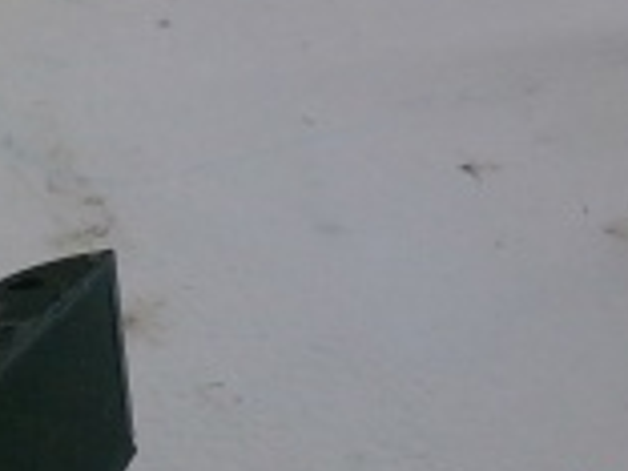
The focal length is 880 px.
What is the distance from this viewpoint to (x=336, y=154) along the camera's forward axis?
281mm

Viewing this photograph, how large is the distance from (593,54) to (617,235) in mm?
157

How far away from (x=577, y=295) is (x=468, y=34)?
19.4 cm

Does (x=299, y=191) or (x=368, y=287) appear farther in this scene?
(x=299, y=191)

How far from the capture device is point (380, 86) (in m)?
0.331

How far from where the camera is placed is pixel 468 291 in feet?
0.728

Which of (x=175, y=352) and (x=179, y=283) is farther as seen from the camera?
(x=179, y=283)

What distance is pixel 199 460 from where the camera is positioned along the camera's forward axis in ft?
0.553

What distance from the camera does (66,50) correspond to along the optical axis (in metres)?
0.337

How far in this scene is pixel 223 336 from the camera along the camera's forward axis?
20.1 cm

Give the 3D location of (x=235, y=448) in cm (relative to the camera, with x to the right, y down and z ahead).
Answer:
(-1.5, 4.2, 17.2)

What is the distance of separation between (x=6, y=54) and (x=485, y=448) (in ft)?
0.783

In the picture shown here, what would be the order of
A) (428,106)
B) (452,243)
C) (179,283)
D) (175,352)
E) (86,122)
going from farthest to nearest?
(428,106) → (86,122) → (452,243) → (179,283) → (175,352)

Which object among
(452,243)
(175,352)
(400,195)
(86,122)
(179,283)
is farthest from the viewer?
(86,122)

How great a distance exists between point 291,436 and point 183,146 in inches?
5.02

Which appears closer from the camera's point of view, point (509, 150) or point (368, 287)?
point (368, 287)

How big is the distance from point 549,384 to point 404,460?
0.043 m

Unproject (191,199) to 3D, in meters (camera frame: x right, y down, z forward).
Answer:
(-0.034, -0.010, 0.251)

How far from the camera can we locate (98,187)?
0.831 feet

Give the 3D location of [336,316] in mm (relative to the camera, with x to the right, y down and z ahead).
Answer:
(6, 19, 210)

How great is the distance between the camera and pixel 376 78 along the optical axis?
338 millimetres

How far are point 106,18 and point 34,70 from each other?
0.060 meters

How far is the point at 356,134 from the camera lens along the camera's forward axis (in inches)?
11.57
